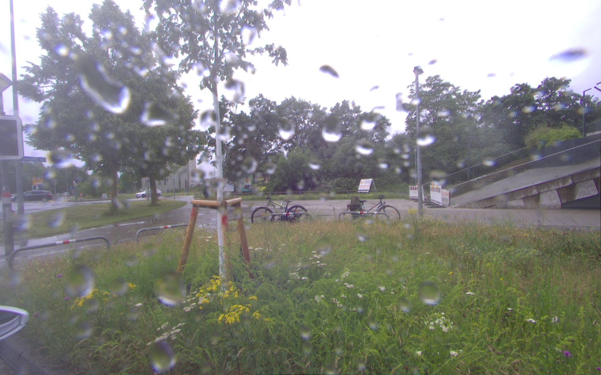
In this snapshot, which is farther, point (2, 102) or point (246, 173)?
point (246, 173)

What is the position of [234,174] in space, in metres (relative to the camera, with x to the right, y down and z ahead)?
(-10.39, -2.80, 48.26)

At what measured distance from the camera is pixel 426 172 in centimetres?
4174

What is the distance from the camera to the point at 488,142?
116ft

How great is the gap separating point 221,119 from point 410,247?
4140 millimetres

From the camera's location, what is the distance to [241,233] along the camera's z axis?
3.63 metres

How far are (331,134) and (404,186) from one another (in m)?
17.8

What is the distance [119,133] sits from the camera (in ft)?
57.2

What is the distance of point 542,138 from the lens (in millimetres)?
16828

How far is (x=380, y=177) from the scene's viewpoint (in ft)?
134

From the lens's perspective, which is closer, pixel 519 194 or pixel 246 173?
pixel 519 194

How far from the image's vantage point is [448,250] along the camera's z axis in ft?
17.2

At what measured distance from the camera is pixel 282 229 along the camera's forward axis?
299 inches

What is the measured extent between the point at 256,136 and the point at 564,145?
4037 centimetres

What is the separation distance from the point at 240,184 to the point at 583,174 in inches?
1722

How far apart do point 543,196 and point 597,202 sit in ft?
5.59

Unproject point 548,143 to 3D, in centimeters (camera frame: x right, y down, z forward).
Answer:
(1350, -262, 1675)

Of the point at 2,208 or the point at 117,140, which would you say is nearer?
the point at 2,208

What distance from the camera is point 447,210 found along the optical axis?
1408 centimetres

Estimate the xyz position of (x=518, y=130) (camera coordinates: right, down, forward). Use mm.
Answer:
(24754, -6893, 34891)

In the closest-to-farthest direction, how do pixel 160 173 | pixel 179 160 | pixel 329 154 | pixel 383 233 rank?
pixel 383 233 < pixel 179 160 < pixel 160 173 < pixel 329 154

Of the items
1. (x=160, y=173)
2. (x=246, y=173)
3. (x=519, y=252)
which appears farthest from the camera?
(x=246, y=173)

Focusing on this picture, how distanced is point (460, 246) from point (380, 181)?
117ft
